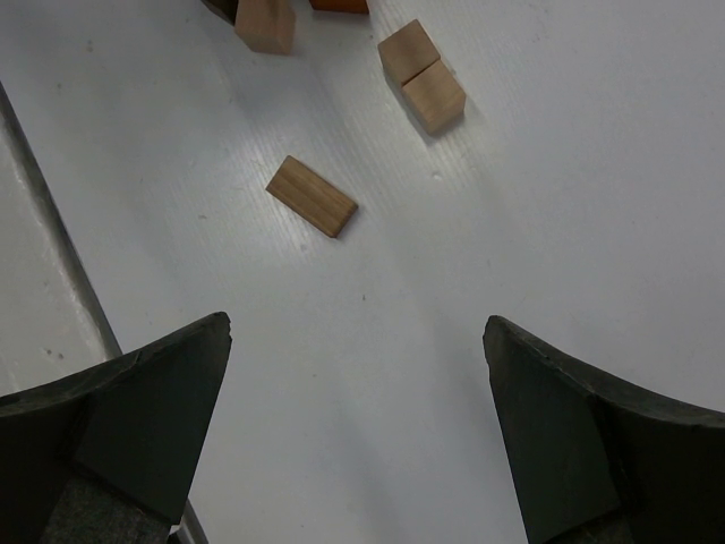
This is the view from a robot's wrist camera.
[request] Looking at this picture, how long is the tan bar, in centimeters? No need to be exact. Leave out the unit.
[reply] 6
[request] How wide should I open the fingers to get around the tan bar, in centimeters? No need to be exact. Leave out the unit.
[reply] 3
[request] Checking: how far is the tan bar from my camera right now, in centimeters? No need to be exact. Leave out the unit.
[reply] 31
